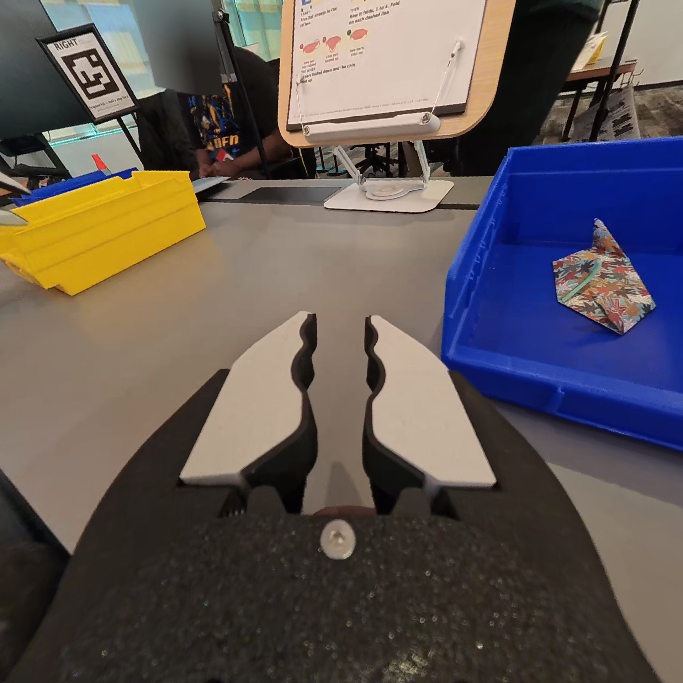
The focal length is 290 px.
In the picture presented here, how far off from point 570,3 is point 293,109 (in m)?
0.823

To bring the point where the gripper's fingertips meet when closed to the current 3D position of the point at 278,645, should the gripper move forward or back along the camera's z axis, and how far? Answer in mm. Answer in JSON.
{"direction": "back", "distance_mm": 104}

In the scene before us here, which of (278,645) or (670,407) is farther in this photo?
(670,407)

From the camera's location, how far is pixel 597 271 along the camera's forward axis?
271 mm

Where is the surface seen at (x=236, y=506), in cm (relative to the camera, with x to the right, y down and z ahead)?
(-2.3, 3.6, 6.2)

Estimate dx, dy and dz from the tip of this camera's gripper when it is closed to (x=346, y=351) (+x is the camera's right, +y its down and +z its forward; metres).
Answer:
(0.006, 0.020, 0.129)

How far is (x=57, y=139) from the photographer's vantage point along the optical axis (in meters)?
3.116

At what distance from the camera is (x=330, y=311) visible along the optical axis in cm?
32.3

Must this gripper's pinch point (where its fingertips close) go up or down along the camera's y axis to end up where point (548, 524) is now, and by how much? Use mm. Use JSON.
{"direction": "down", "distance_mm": 46}

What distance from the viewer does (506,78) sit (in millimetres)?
846

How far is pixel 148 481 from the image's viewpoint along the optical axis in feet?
0.200

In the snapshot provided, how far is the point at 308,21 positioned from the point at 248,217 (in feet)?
1.052

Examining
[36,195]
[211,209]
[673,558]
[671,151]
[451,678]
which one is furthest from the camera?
[36,195]

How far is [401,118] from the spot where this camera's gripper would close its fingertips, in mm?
395

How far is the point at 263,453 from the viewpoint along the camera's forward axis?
6.7 centimetres

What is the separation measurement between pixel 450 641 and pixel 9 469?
0.346 meters

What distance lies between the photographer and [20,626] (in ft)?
0.542

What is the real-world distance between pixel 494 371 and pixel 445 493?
0.433 ft

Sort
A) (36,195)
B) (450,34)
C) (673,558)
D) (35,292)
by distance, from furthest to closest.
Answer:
(36,195) → (35,292) → (450,34) → (673,558)

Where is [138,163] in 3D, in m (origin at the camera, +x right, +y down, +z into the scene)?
(-2.616, -2.291, 3.687)

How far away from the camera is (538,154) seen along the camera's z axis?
0.313 metres

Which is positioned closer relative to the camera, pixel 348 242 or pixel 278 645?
pixel 278 645

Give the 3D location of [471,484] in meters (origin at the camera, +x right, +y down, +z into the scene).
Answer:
(0.028, 0.031, 0.062)

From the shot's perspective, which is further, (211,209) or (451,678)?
(211,209)

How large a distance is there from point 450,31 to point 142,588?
0.564 m

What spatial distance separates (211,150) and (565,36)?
133.5 cm

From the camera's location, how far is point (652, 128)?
9.483 ft
